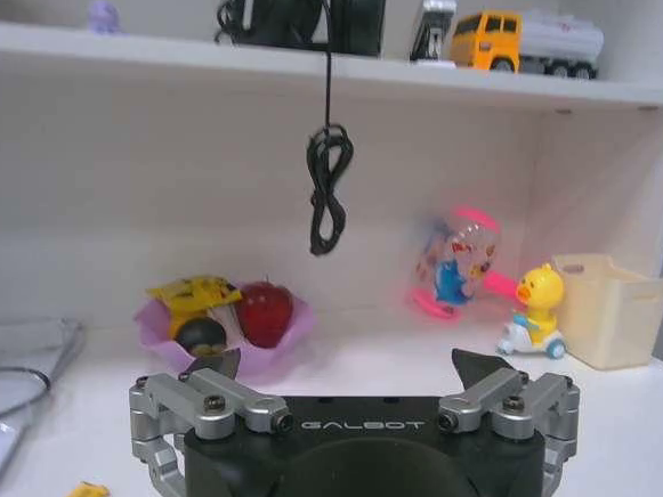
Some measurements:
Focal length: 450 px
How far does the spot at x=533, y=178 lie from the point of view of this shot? 30.4 inches
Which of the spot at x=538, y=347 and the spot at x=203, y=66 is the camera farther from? the spot at x=538, y=347
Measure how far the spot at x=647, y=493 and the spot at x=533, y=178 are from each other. 20.7 inches
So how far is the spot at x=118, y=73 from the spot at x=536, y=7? 24.4 inches
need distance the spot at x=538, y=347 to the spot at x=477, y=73 14.0 inches
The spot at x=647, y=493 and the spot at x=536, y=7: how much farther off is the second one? 12.8 inches
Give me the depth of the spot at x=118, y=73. 17.0 inches
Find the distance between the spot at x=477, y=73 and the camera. 17.3 inches
